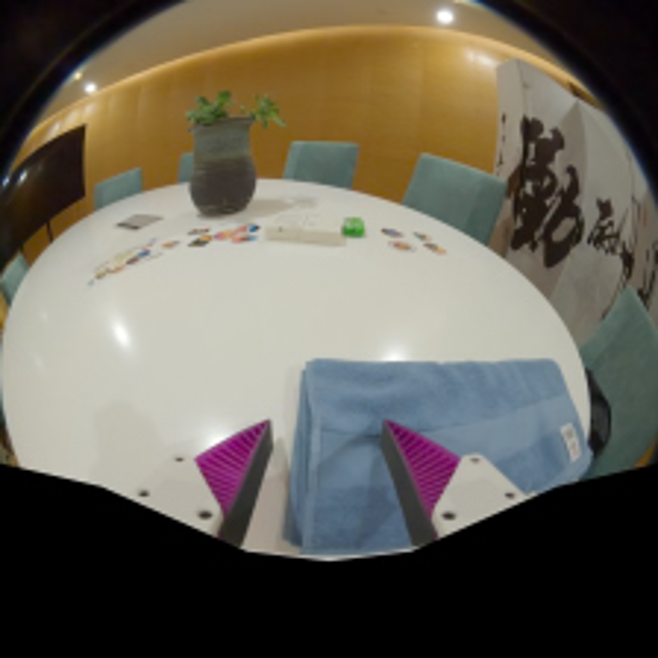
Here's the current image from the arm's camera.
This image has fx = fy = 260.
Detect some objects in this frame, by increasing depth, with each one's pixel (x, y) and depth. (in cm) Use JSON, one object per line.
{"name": "blue towel", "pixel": [521, 415], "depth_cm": 20.2}
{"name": "white box", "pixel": [286, 227], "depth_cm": 47.9}
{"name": "dark gray vase", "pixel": [221, 168], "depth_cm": 53.2}
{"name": "green box", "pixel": [351, 224], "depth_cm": 53.9}
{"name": "teal chair", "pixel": [465, 198], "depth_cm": 92.1}
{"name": "teal chair", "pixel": [324, 163], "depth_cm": 133.6}
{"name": "teal chair", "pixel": [186, 160], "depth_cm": 139.4}

